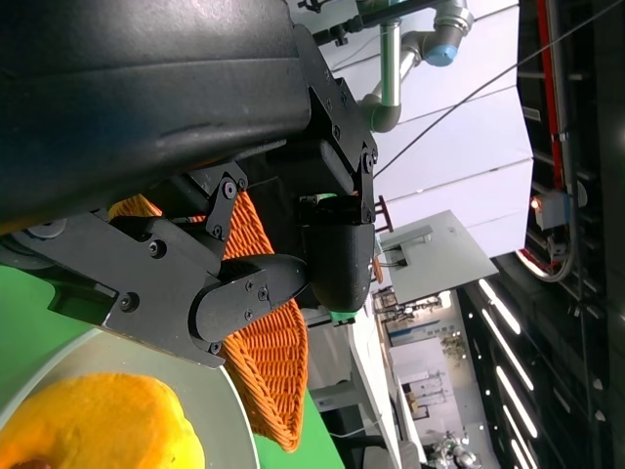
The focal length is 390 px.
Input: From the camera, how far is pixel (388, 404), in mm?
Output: About 1429 mm
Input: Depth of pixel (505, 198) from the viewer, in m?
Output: About 2.133 m
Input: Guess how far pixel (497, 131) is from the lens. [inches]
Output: About 77.1 in
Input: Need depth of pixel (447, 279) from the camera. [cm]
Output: About 129.7 cm
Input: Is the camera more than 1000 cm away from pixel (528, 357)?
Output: No
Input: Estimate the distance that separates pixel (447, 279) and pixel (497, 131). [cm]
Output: About 106.7 cm
